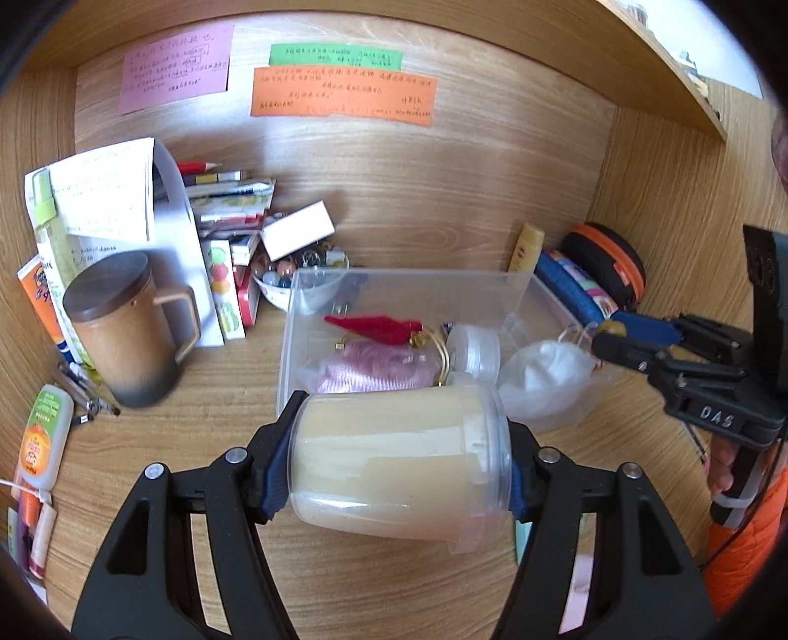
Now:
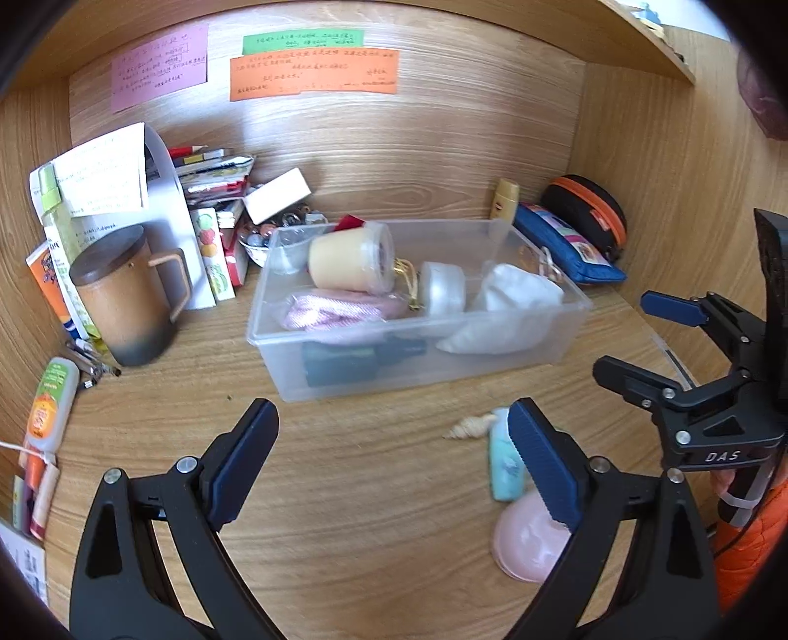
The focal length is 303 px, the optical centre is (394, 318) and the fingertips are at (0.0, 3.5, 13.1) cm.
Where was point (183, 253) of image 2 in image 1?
[193, 292]
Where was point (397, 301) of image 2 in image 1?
[431, 368]
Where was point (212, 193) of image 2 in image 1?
[226, 224]
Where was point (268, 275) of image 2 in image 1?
[292, 331]
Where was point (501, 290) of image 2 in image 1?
[543, 367]
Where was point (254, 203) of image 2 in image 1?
[271, 237]
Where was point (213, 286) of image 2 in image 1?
[222, 325]
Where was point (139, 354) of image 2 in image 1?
[140, 398]
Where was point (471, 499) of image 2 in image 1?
[496, 565]
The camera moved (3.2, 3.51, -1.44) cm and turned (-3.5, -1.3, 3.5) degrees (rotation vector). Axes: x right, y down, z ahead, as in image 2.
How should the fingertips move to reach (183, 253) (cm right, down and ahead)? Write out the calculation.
Same point in image 1: (193, 292)
Lens distortion: too large to triangulate
Depth ≈ 22.5 cm
Right of the camera ≈ -19.3 cm
Down from the camera ≈ -6.0 cm
Offset = (right, down, depth) - fingertips = (-19.3, -6.0, 22.5) - (0.0, 3.5, 13.1) = (-19.3, -9.5, 9.4) cm
Between the fingers? no
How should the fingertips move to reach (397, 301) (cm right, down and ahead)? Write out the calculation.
Same point in image 1: (431, 368)
Lens distortion: small
Corrected for the turn = (431, 368) rotated by (3.5, 1.3, -3.5) degrees = (440, 347)
Disparity in y = 347 - 301 = 46 px
Pixels from centre = 347 - 318 = 29 px
Depth = (focal length · move down - pixels from centre · move ahead) / disparity = (303 · 3.51 - 29 · (-1.44)) / 46 = (1063.53 - (-41.76)) / 46 = 1105.29 / 46 = 24.0 cm
Right of the camera = (x - centre x) · depth / focal length = (397 - 394) · 24.0 / 303 = 0.2 cm
Down from the camera = (y - centre y) · depth / focal length = (301 - 318) · 24.0 / 303 = -1.3 cm
Offset = (right, down, depth) - fingertips = (0.2, -1.3, 24.0) - (0.0, 3.5, 13.1) = (0.2, -4.8, 10.9) cm
Between the fingers? no
